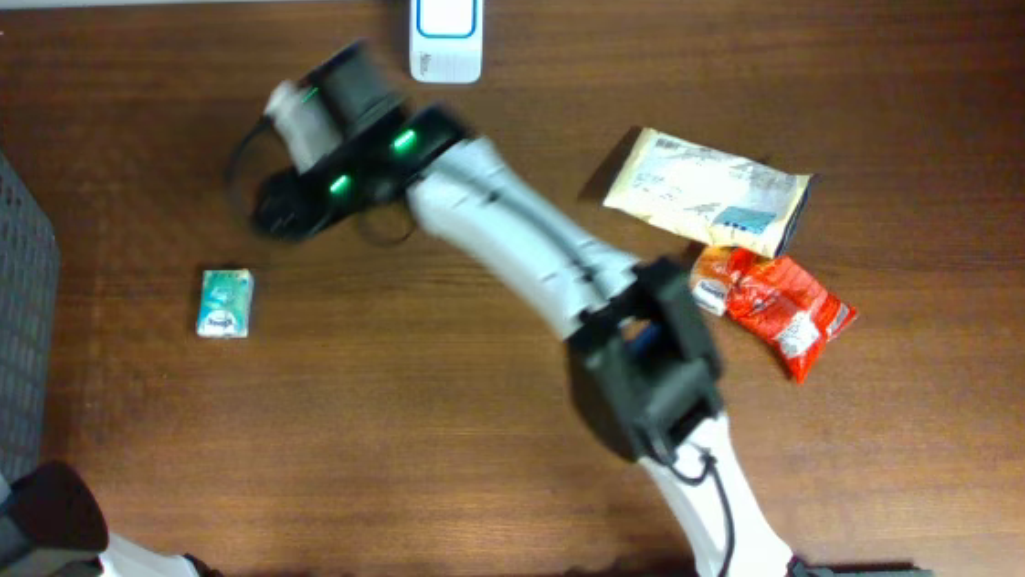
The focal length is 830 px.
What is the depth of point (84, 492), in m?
0.505
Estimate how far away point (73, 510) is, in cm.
47.2
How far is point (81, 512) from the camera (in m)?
0.481
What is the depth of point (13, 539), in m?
0.396
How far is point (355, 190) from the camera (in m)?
0.742
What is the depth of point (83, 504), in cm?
49.0
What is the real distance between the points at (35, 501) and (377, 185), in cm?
33.0
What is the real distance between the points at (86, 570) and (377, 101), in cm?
39.3
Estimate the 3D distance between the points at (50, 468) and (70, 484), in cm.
2.1
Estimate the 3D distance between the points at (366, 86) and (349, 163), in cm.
8.9
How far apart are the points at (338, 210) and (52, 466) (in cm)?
36.1
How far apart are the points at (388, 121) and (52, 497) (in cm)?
37.0
